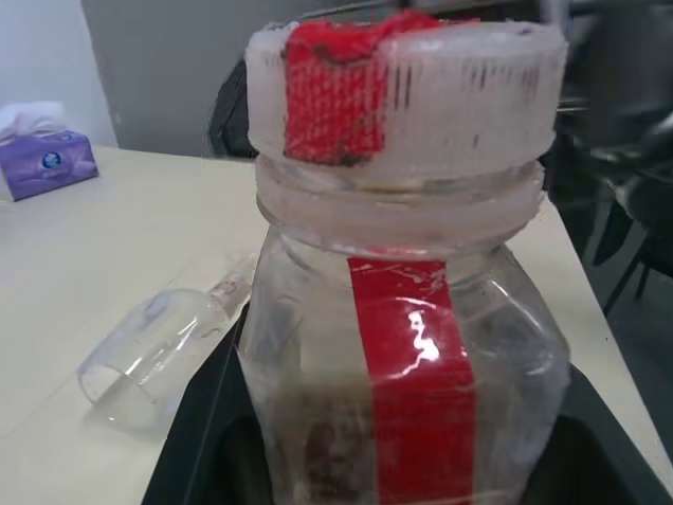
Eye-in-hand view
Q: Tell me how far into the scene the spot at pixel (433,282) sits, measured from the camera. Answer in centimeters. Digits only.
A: 6.1
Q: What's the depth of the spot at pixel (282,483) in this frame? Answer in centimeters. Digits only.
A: 6.3
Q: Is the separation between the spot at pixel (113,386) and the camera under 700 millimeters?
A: yes
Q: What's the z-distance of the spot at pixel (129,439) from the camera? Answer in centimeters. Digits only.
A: 25.2
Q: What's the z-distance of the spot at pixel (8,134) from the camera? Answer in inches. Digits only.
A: 22.0
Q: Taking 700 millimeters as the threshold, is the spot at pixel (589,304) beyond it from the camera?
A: no
